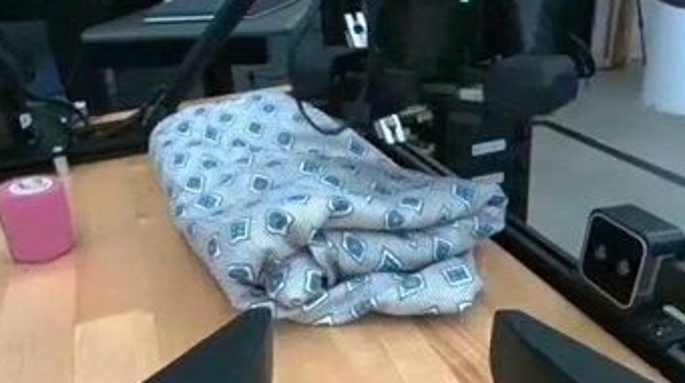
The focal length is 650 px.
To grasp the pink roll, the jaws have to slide left.
